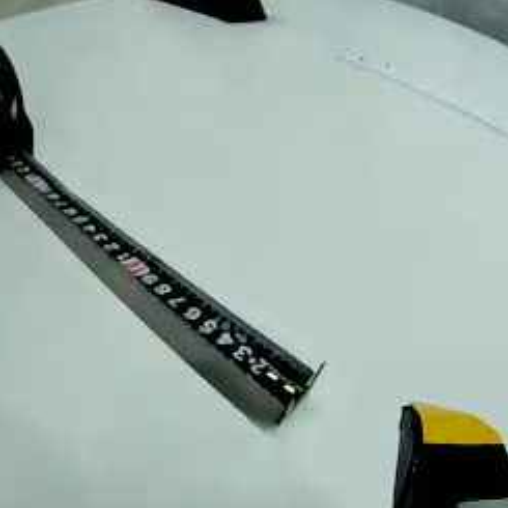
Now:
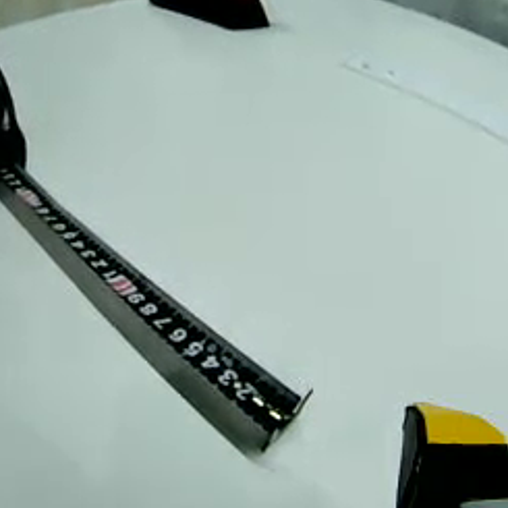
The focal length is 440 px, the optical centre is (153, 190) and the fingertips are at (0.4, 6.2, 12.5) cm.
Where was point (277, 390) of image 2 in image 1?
[290, 364]
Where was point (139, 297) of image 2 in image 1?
[153, 278]
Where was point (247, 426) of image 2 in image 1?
[263, 399]
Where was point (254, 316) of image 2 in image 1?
[264, 295]
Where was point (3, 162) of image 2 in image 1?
[10, 150]
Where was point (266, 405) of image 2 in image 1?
[281, 379]
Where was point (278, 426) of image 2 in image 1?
[294, 397]
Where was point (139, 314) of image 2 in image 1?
[154, 293]
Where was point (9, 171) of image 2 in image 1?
[17, 158]
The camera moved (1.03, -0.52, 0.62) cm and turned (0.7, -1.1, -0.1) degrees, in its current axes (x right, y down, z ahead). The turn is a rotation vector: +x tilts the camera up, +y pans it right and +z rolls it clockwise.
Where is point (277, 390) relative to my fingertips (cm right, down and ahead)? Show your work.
In image 1: (290, 364)
Lens distortion: large, but it mostly cancels out here
Corrected for the turn = (290, 364) rotated by (-0.7, 1.1, 0.1) degrees = (300, 372)
Disparity in x = 300 − 277 = 23 px
Pixels from centre = 300 − 153 = 147 px
Depth = (focal length × move right − pixels from centre × move ahead) ÷ disparity = (440 × 1.03 − 147 × 0.62) ÷ 23 = (453.2 − 91.14) ÷ 23 = 362.06 ÷ 23 = 15.7 cm
Right of the camera ≈ 4.9 cm
Down from the camera ≈ 7.9 cm
Offset = (right, down, depth) − fingertips = (4.9, 7.9, 15.7) − (0.4, 6.2, 12.5) = (4.5, 1.7, 3.2) cm
If I closed now, would that point be between the fingertips? no
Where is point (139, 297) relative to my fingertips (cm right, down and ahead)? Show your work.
In image 1: (153, 278)
Lens distortion: small
Corrected for the turn = (153, 278) rotated by (-0.7, 1.1, 0.1) degrees = (161, 284)
Disparity in x = 161 − 139 = 22 px
Pixels from centre = 161 − 153 = 8 px
Depth = (focal length × move right − pixels from centre × move ahead) ÷ disparity = (440 × 1.03 − 8 × 0.62) ÷ 22 = (453.2 − 4.96) ÷ 22 = 448.24 ÷ 22 = 20.4 cm
Right of the camera = (x − centre x) × depth ÷ focal length = (139 − 153) × 20.4 ÷ 440 = -0.6 cm
Down from the camera = (y − centre y) × depth ÷ focal length = (297 − 190) × 20.4 ÷ 440 = 5.0 cm
Offset = (right, down, depth) − fingertips = (-0.6, 5.0, 20.4) − (0.4, 6.2, 12.5) = (-1.0, -1.2, 7.9) cm
If I closed now, would that point be between the fingertips? no
